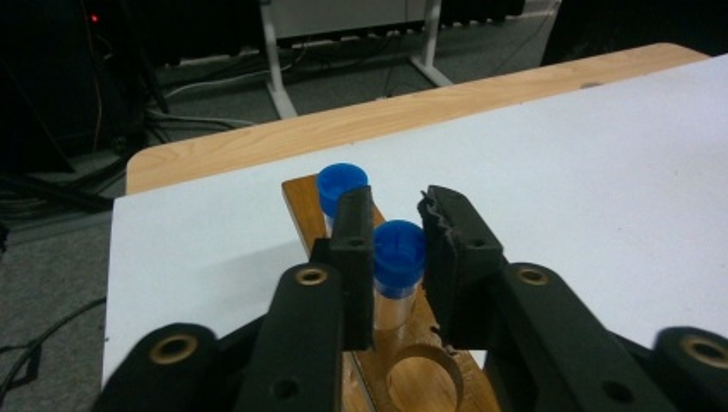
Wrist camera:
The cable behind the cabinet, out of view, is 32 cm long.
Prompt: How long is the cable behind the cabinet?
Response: The cable behind the cabinet is 32 cm long.

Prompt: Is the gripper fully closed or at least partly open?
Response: The gripper is partly open, with a gap between its fingers.

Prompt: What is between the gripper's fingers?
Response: A clear tube with a blue cap is between the fingers.

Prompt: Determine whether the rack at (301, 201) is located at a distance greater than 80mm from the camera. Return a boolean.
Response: true

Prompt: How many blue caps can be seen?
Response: Two blue caps

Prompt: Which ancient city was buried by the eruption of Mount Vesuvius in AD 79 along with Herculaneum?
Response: Pompeii

